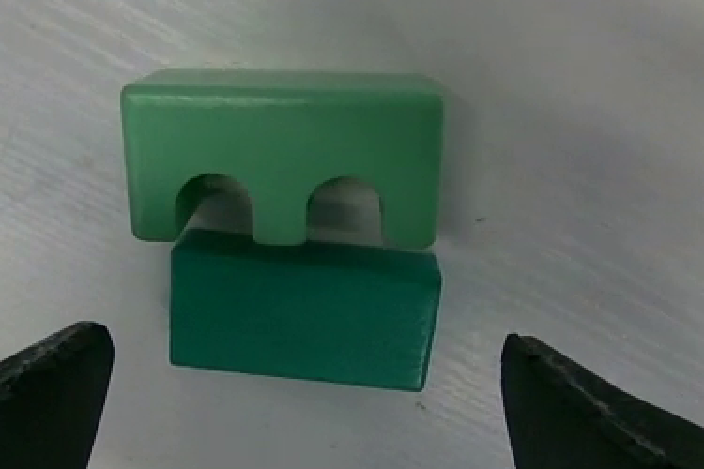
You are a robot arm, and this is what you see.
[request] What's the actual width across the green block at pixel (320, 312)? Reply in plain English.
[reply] It measures about 3.1 centimetres.
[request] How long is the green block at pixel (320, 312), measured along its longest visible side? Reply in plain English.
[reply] It's about 5.9 centimetres long.
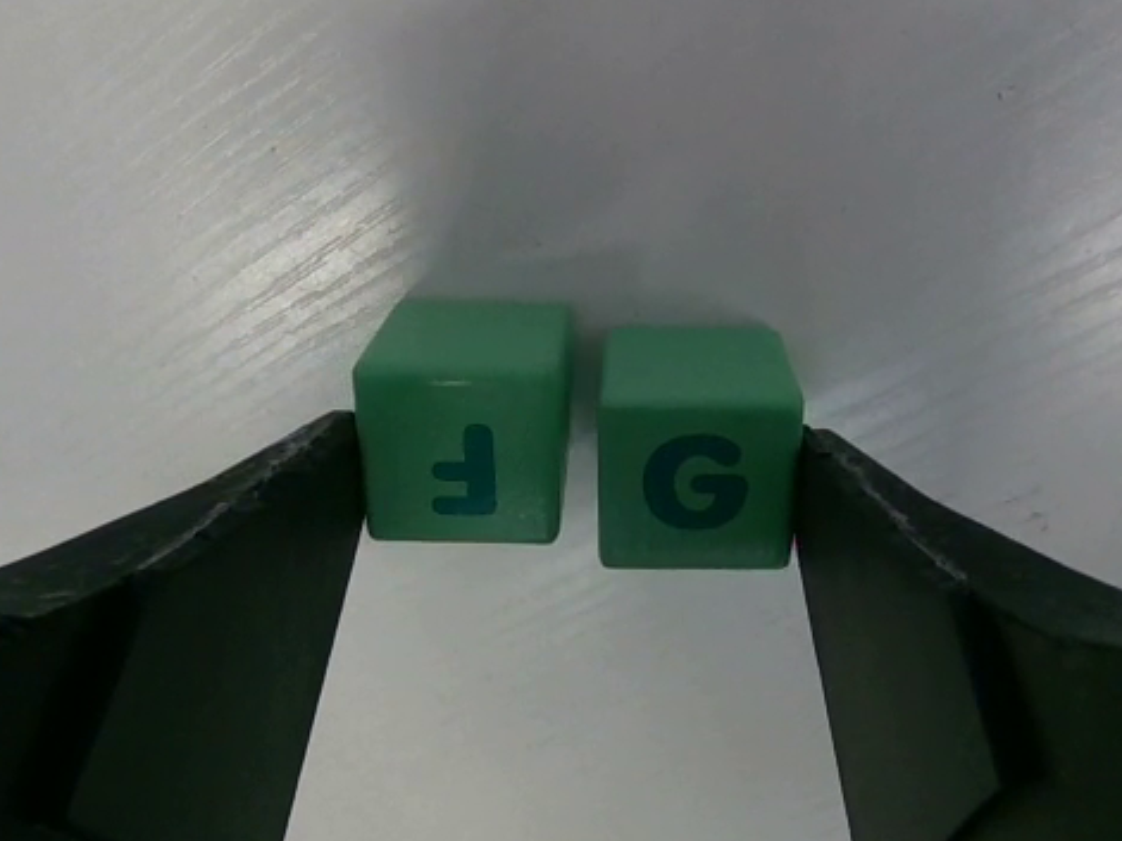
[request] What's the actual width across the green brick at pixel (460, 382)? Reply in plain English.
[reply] It measures about 2.9 centimetres.
